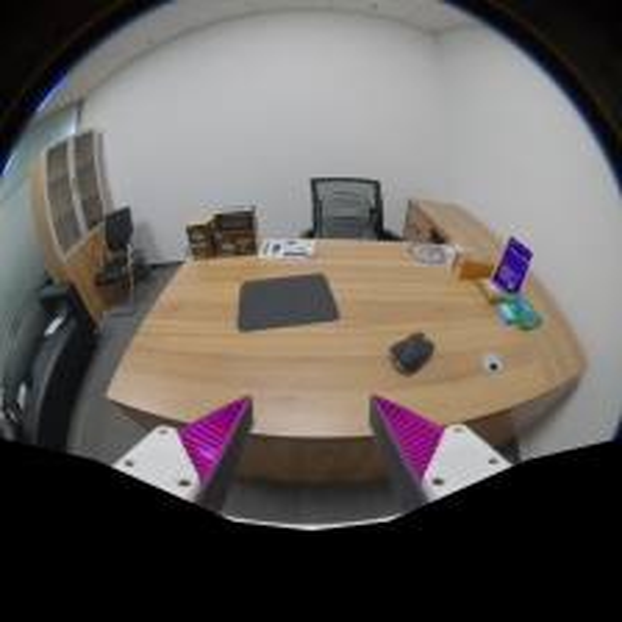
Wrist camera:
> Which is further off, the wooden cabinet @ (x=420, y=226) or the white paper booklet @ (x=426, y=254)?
wooden cabinet
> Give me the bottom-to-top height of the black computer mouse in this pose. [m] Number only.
0.048
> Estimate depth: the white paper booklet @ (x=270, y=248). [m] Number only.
0.895
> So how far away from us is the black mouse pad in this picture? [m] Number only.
0.665
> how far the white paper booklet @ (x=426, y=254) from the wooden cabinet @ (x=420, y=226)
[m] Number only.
0.619
